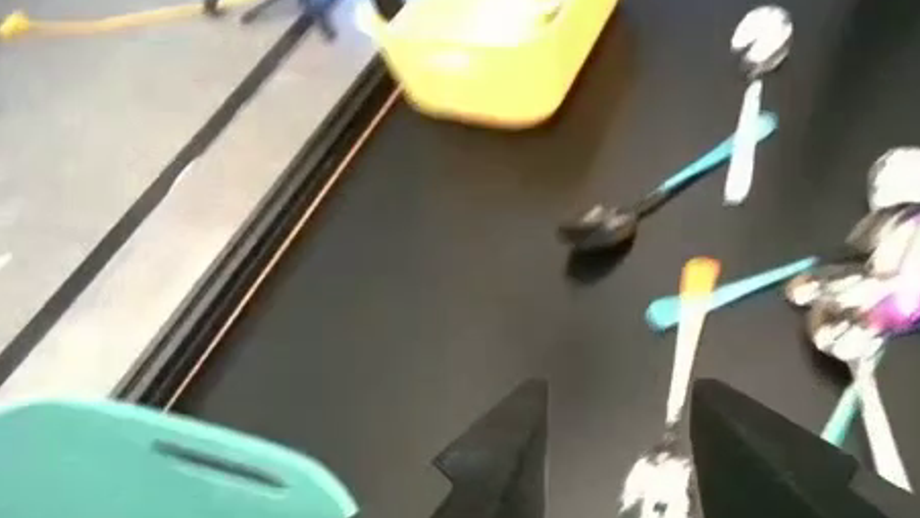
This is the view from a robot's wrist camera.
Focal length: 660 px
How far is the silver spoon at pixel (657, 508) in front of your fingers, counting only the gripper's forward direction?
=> About 157 mm.
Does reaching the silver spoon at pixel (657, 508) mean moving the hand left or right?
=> Right.
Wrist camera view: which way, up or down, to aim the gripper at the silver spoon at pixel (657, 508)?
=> Down.
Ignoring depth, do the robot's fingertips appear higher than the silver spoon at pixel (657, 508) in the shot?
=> Yes.
